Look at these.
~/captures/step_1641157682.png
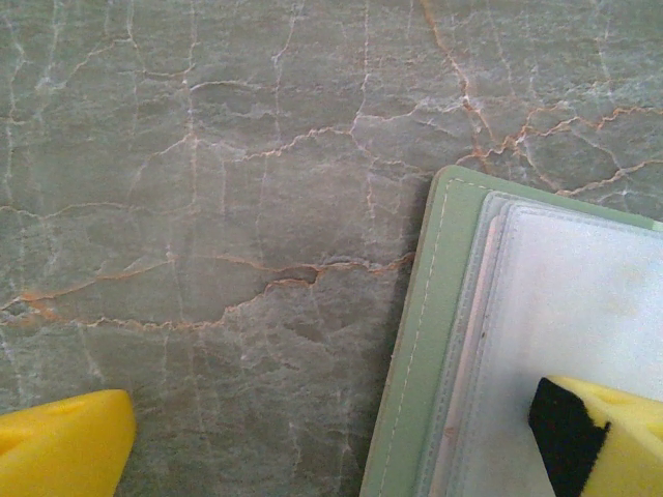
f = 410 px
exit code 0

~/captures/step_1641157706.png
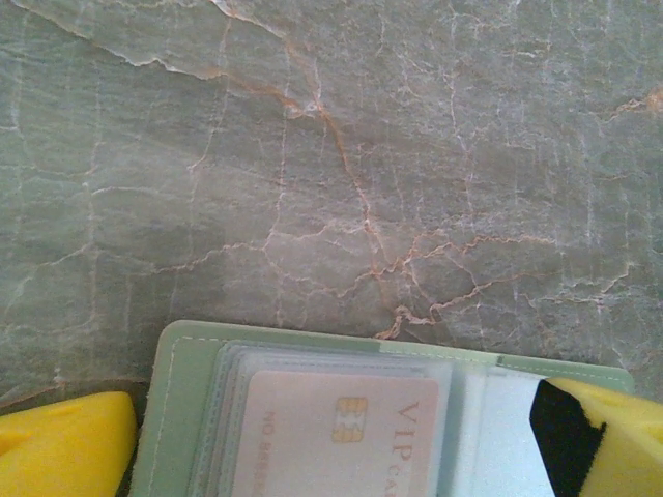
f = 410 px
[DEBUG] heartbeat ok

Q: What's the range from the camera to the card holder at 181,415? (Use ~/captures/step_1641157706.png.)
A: 10.0 cm
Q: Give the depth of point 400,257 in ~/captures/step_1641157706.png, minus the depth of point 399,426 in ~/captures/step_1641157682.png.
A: 2.2 cm
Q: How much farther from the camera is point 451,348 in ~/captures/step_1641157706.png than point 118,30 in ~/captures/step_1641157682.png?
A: 2.5 cm
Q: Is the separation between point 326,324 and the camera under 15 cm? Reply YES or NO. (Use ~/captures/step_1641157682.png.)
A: YES
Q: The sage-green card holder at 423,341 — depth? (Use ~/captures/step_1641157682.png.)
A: 10.0 cm
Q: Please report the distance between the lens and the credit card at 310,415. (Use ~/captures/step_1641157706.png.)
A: 10.0 cm
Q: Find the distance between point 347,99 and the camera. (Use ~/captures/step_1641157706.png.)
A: 11.9 cm
